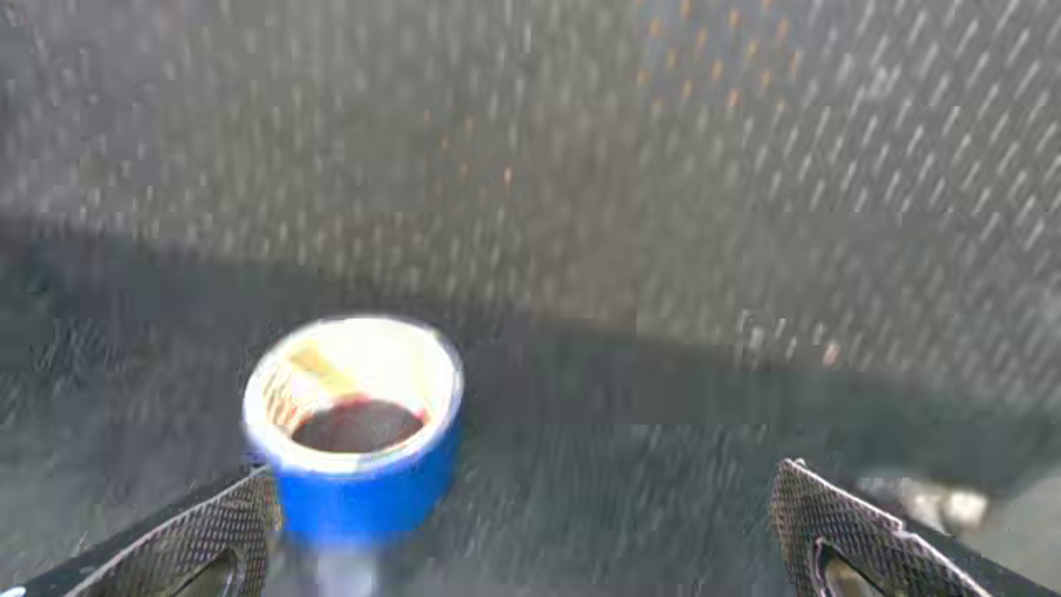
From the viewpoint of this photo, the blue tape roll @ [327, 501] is 20.4 cm away.
